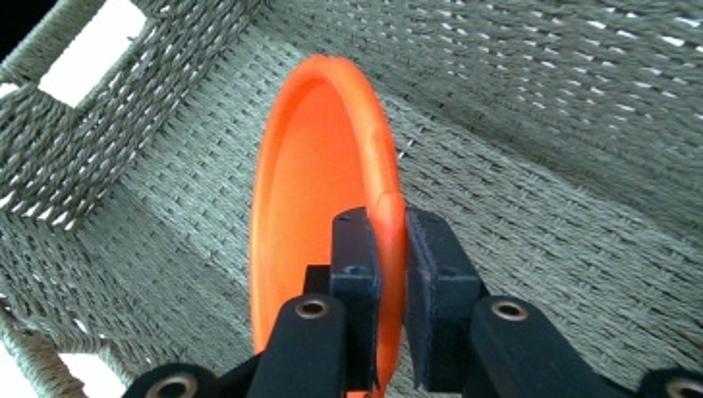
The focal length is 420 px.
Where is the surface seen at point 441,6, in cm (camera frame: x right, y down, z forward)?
(4.8, -10.3, 22.9)

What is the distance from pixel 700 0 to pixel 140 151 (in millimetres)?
347

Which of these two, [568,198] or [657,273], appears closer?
[657,273]

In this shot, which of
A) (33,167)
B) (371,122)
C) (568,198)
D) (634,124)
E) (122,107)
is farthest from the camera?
(122,107)

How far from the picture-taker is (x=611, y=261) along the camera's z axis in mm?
222

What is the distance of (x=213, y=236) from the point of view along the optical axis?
0.294 meters

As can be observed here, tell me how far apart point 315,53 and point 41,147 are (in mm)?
200

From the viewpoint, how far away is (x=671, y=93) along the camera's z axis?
0.186 meters

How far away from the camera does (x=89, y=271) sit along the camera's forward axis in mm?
287

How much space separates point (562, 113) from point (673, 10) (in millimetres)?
85

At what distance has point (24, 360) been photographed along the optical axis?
0.540ft

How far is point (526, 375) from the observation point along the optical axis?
0.054 metres

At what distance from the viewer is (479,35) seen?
9.02 inches

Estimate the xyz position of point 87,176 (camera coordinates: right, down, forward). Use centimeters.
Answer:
(-19.6, -1.6, 30.8)

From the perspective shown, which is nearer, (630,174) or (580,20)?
(580,20)

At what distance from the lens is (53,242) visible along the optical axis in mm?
286

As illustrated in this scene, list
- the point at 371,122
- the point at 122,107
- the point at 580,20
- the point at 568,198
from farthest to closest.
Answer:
1. the point at 122,107
2. the point at 568,198
3. the point at 580,20
4. the point at 371,122

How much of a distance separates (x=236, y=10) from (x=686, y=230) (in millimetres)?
334

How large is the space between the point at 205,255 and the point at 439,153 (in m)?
0.173

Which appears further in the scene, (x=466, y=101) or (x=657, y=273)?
(x=466, y=101)

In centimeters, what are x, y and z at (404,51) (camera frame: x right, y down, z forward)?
(3.6, -10.0, 28.8)

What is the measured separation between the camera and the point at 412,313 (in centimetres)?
8.5

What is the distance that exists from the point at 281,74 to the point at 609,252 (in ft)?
0.819
